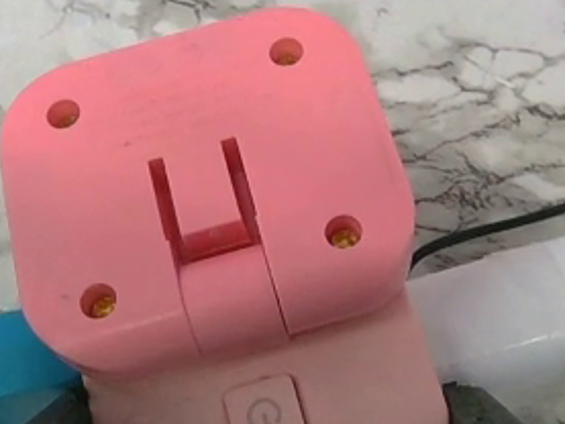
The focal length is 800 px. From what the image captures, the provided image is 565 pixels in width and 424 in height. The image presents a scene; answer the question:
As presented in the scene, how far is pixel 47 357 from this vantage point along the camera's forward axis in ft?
0.47

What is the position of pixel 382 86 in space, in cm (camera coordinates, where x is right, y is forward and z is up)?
(3.0, 24.7, 3.7)

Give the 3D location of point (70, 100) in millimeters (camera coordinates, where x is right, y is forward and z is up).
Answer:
(-36, 139, 18)

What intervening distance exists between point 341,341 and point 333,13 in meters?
0.15

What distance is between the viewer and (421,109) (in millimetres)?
241

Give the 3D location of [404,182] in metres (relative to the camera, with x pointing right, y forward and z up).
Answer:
(0.019, 0.123, 0.004)

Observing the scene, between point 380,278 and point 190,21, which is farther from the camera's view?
point 190,21

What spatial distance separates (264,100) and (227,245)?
2.5 cm

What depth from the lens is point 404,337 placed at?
5.19 inches

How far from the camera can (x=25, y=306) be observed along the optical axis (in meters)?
0.12

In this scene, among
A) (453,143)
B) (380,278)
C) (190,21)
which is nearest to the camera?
(380,278)

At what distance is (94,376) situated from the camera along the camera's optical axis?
0.419 ft

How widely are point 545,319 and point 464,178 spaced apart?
94 millimetres

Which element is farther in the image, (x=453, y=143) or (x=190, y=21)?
(x=190, y=21)

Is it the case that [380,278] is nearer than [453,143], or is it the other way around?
[380,278]

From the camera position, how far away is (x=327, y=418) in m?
0.13

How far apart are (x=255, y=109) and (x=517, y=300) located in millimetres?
59

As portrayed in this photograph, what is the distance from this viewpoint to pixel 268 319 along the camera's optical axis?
0.12 meters

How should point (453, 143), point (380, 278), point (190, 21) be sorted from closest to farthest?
point (380, 278) → point (453, 143) → point (190, 21)

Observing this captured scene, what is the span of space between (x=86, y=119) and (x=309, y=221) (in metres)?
0.04

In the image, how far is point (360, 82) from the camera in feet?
0.43

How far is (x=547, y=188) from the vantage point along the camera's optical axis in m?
0.22
